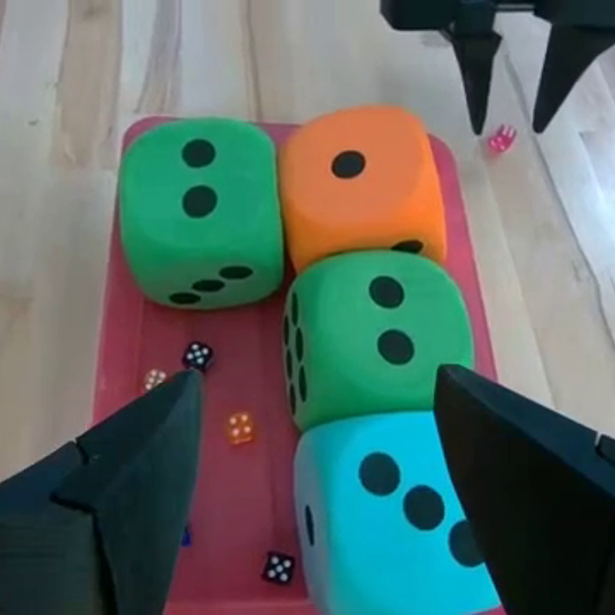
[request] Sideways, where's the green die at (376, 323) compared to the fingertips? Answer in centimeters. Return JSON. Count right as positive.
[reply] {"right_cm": 3.4}
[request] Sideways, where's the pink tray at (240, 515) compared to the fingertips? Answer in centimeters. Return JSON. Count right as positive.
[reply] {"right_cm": -3.0}
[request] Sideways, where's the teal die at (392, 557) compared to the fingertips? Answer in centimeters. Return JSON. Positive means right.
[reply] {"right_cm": 3.3}
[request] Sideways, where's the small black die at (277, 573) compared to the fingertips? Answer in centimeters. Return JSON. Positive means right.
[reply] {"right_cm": -1.1}
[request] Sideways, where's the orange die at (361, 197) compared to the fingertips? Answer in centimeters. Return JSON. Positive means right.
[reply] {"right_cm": 3.0}
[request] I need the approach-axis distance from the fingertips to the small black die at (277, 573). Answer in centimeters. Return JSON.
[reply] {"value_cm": 11.6}
